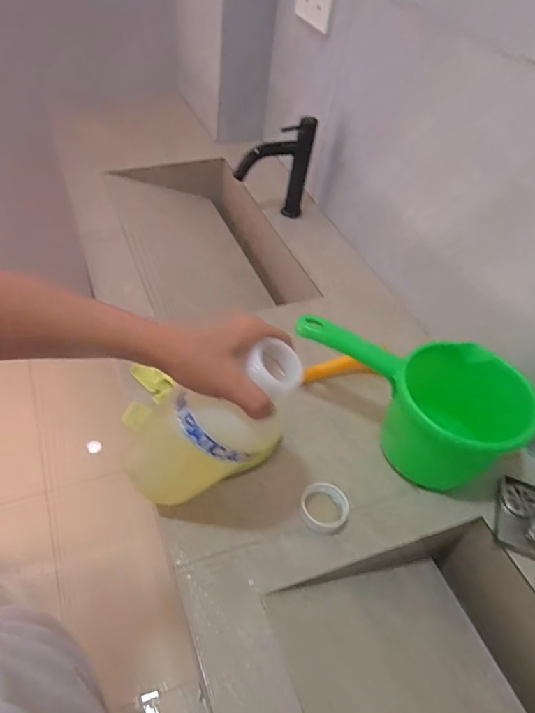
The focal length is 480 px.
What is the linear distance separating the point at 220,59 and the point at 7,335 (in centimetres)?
92.3

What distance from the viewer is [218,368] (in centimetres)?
34.5

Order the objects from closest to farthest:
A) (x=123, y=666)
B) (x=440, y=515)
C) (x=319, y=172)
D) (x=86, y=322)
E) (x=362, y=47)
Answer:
1. (x=86, y=322)
2. (x=440, y=515)
3. (x=362, y=47)
4. (x=319, y=172)
5. (x=123, y=666)

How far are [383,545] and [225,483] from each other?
0.585 feet

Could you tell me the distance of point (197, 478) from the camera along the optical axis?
45.7cm

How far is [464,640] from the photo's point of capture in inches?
20.95

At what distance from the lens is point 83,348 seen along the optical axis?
1.151 ft

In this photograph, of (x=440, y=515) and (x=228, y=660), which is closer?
(x=228, y=660)

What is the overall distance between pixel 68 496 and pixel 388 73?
1.31m

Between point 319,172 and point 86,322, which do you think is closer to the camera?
point 86,322

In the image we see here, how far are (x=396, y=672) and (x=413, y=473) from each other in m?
0.20

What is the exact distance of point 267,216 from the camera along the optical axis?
3.098ft

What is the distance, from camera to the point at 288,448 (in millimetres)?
562

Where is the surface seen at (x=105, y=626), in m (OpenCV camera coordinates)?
(-0.430, 0.712, 1.183)

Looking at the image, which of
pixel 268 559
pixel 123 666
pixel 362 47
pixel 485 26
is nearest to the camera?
pixel 268 559

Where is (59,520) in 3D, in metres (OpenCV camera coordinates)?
(-0.629, 0.495, 1.348)

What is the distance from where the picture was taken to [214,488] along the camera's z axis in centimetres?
51.8

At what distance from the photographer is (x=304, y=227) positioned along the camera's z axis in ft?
3.02

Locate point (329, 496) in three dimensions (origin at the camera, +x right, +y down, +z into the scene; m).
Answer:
(0.063, 0.152, 0.517)

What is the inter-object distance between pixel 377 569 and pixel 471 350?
26.8cm

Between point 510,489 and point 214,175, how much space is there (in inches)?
32.84

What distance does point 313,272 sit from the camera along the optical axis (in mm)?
899

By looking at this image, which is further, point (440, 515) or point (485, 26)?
point (485, 26)
